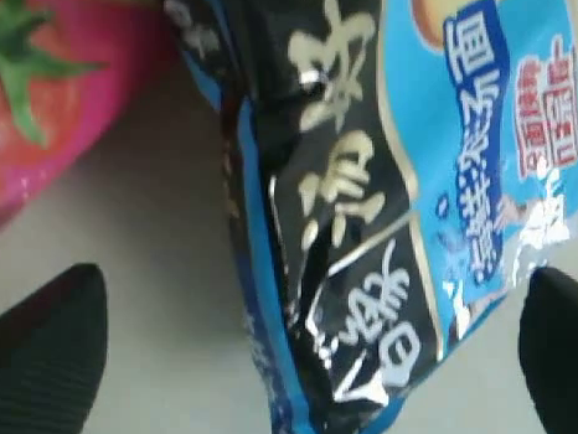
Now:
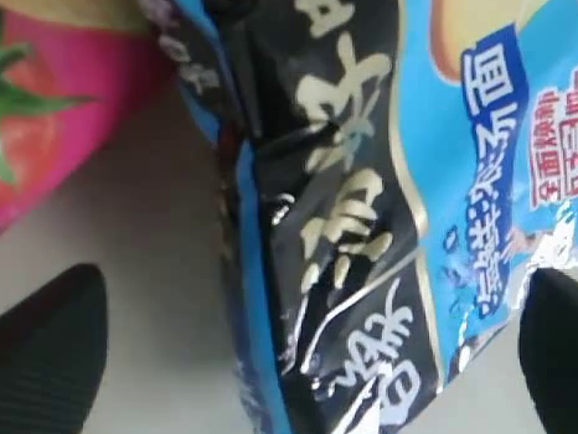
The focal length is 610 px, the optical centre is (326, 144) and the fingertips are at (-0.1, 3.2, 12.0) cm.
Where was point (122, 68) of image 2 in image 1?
[131, 38]
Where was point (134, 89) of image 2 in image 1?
[144, 59]
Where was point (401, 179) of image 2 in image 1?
[391, 142]
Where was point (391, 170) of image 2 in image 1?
[380, 133]
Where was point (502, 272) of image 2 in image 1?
[496, 242]
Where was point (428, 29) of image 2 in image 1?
out of view
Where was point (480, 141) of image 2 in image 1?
[465, 108]
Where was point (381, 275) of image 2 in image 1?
[377, 235]
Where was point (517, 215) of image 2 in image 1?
[507, 184]
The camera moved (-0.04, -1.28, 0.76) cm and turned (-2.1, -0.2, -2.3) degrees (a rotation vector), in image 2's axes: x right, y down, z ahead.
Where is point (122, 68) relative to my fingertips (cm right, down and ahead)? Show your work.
In image 1: (131, 38)
Lens distortion: small
Corrected for the turn = (131, 38) rotated by (2.1, 0.2, 2.3) degrees = (137, 7)
Parallax in y = 7 - 68 = -61 px
Pixels from centre = 7 - 144 = -137 px
Depth = (focal length * move down - pixels from centre * move ahead) / parallax = (610 * (-1.28) - (-137) * 0.76) / (-61) = (-780.8 - (-104.12)) / (-61) = -676.68 / (-61) = 11.1 cm
Right of the camera = (x - centre x) * depth / focal length = (122 - 326) * 11.1 / 610 = -3.7 cm
Down from the camera = (y - centre y) * depth / focal length = (68 - 144) * 11.1 / 610 = -1.4 cm
From the fingertips = (right, down, depth) - fingertips = (-3.7, -1.4, 11.1) - (-0.1, 3.2, 12.0) = (-3.6, -4.6, -0.9) cm
If I closed now, would that point be between the fingertips? no
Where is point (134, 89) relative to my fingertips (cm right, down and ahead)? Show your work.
In image 1: (144, 59)
Lens distortion: small
Corrected for the turn = (144, 59) rotated by (2.1, 0.2, 2.3) degrees = (149, 29)
Parallax in y = 29 - 89 = -60 px
Pixels from centre = 29 - 144 = -115 px
Depth = (focal length * move down - pixels from centre * move ahead) / parallax = (610 * (-1.28) - (-115) * 0.76) / (-60) = (-780.8 - (-87.4)) / (-60) = -693.4 / (-60) = 11.6 cm
Right of the camera = (x - centre x) * depth / focal length = (134 - 326) * 11.6 / 610 = -3.7 cm
Down from the camera = (y - centre y) * depth / focal length = (89 - 144) * 11.6 / 610 = -1.0 cm
From the fingertips = (right, down, depth) - fingertips = (-3.7, -1.0, 11.6) - (-0.1, 3.2, 12.0) = (-3.6, -4.2, -0.4) cm
If I closed now, would that point be between the fingertips? no
